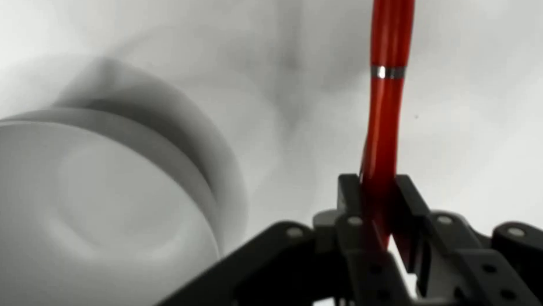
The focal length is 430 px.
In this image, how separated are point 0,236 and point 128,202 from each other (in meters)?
0.080

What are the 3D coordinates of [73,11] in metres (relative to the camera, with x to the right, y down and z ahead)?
(-0.112, -0.081, 0.251)

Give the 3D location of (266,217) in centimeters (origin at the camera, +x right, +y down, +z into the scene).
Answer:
(-0.3, 4.6, 30.6)

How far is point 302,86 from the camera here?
258 millimetres

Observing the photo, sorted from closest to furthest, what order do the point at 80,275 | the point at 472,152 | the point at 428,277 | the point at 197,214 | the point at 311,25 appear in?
the point at 428,277 → the point at 311,25 → the point at 472,152 → the point at 197,214 → the point at 80,275

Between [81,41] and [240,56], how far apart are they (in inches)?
3.69

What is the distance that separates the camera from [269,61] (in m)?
0.252

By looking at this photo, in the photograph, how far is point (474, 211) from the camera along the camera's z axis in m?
0.286

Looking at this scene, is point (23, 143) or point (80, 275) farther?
point (80, 275)

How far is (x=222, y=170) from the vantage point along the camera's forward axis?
29.2 centimetres

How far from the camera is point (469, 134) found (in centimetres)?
26.1

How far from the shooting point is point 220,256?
234 millimetres

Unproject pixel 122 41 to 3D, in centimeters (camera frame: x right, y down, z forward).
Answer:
(-8.6, -6.5, 25.6)

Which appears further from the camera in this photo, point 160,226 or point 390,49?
point 160,226

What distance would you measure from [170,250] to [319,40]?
18.0cm

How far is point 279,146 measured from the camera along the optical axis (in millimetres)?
278

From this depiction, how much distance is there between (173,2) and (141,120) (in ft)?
0.258

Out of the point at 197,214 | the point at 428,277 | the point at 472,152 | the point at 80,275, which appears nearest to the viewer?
the point at 428,277

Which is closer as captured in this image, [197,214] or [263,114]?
[263,114]

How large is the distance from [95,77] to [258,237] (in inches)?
7.67

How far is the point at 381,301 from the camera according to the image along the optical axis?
0.085 meters

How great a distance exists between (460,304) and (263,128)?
0.635 feet

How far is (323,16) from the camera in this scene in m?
0.237
